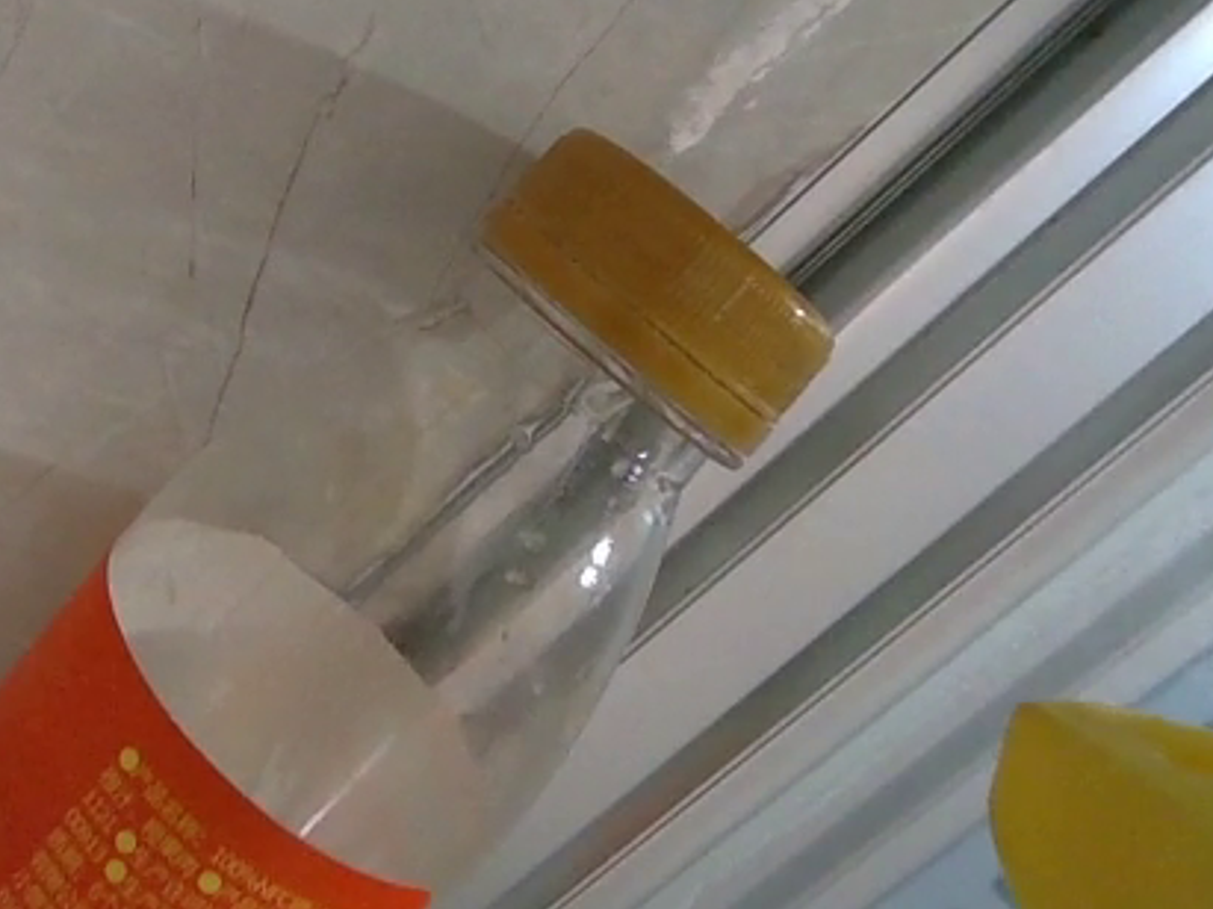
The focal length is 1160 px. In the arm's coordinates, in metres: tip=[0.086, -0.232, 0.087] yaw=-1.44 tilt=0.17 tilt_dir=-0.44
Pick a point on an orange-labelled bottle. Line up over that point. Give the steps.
Orange-labelled bottle: at (219, 795)
Spot straight below the gripper: (398, 455)
Gap right in the picture ≈ -0.021 m
Gap up in the picture ≈ -0.018 m
Picture right, in the arm's axes = (cos(yaw), sin(yaw)) = (cos(-1.44), sin(-1.44)) = (0.130, -0.991)
Picture up, in the arm's axes = (-sin(yaw), cos(yaw)) = (0.991, 0.130)
Move = gap right × picture right + gap up × picture up = -0.021 × (0.130, -0.991) + (-0.018) × (0.991, 0.130) = (-0.021, 0.018) m
Goal = tip + move = (0.086, -0.232) + (-0.021, 0.018) = (0.065, -0.214) m
Distance to move = √((-0.021)² + 0.018²) = 0.028 m
Lined up already (within 0.02 m)? 0.028 ≥ 0.02, so no
